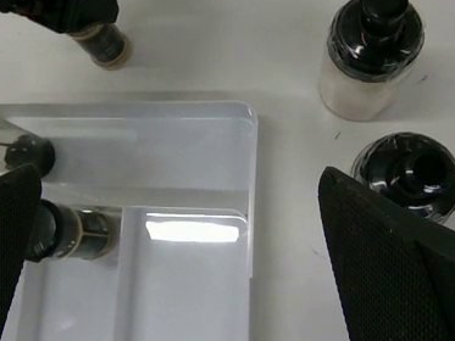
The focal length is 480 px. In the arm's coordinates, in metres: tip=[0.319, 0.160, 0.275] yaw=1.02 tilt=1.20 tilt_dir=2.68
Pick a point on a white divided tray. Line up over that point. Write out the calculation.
White divided tray: pixel (140, 329)
Going straight down, the gripper lands at: (263, 236)
Offset right in the picture ≈ -0.101 m
Offset up in the picture ≈ -0.073 m
Picture right, in the arm's axes = (cos(yaw), sin(yaw)) = (cos(1.02), sin(1.02)) = (0.523, 0.852)
Picture up, in the arm's axes = (-sin(yaw), cos(yaw)) = (-0.852, 0.523)
Move = offset right × picture right + offset up × picture up = -0.101 × (0.523, 0.852) + (-0.073) × (-0.852, 0.523) = (0.009, -0.124) m
Target = tip + move = (0.319, 0.160) + (0.009, -0.124) = (0.328, 0.036) m
Length of the move = √(0.009² + (-0.124)²) = 0.124 m
Lined up already (within 0.02 m)? 0.124 ≥ 0.02, so no
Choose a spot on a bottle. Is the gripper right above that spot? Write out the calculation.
Bottle: pixel (376, 31)
Going straight down, the gripper lands at: (263, 236)
Offset right in the picture ≈ 0.085 m
Offset up in the picture ≈ 0.110 m
Picture right, in the arm's axes = (cos(yaw), sin(yaw)) = (cos(1.02), sin(1.02)) = (0.523, 0.852)
Picture up, in the arm's axes = (-sin(yaw), cos(yaw)) = (-0.852, 0.523)
Move = offset right × picture right + offset up × picture up = 0.085 × (0.523, 0.852) + 0.110 × (-0.852, 0.523) = (-0.049, 0.130) m
Target = tip + move = (0.319, 0.160) + (-0.049, 0.130) = (0.270, 0.290) m
Length of the move = √((-0.049)² + 0.130²) = 0.139 m
Lined up (within 0.02 m)? 0.139 ≥ 0.02, so no
